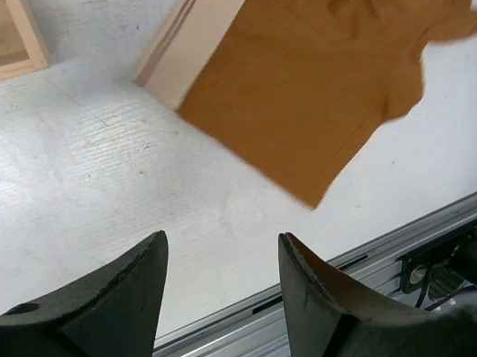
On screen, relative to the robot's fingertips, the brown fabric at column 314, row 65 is higher.
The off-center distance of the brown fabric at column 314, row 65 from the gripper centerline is 0.06m to the right.
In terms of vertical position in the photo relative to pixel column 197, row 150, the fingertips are further down.
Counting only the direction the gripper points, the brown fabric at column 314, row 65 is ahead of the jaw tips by 0.18m.
